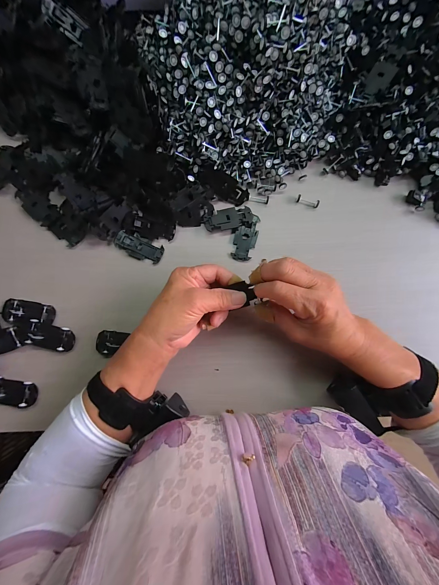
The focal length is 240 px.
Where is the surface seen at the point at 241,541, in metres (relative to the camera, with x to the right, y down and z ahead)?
(0.013, 0.151, 0.143)

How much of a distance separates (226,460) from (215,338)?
0.139 m

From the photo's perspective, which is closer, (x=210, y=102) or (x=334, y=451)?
(x=334, y=451)

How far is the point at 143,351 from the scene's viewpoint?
0.768 feet

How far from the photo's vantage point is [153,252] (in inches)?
12.36

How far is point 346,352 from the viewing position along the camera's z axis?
0.763 feet

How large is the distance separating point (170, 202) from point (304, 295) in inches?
7.84

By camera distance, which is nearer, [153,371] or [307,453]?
[307,453]

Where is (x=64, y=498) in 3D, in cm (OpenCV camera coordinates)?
(-14.2, 18.8, 21.5)

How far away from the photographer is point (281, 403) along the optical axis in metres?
0.300

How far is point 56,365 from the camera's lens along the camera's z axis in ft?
0.975

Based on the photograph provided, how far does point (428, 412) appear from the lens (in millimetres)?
239

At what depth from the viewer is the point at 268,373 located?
1.008 feet

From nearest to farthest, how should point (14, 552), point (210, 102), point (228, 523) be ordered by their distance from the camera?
point (228, 523)
point (14, 552)
point (210, 102)

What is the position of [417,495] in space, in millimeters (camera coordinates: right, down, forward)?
(142, 146, 169)

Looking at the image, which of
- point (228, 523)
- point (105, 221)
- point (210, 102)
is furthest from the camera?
point (105, 221)

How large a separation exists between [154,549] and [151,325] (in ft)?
0.506

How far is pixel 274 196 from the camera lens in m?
0.327

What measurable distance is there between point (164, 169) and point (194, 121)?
64 millimetres

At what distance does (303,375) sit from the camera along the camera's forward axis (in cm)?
29.9

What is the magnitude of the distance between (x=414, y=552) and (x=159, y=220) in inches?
14.16

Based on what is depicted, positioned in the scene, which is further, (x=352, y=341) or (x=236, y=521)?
(x=352, y=341)

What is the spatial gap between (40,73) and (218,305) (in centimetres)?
34.6
